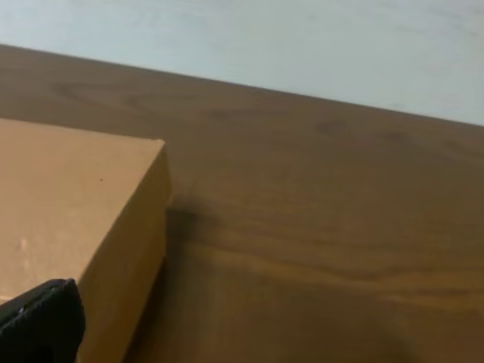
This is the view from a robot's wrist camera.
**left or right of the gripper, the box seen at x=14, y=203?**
Left

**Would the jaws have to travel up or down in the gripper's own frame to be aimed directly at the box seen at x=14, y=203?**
Down

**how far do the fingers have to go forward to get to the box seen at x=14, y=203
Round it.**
10 cm

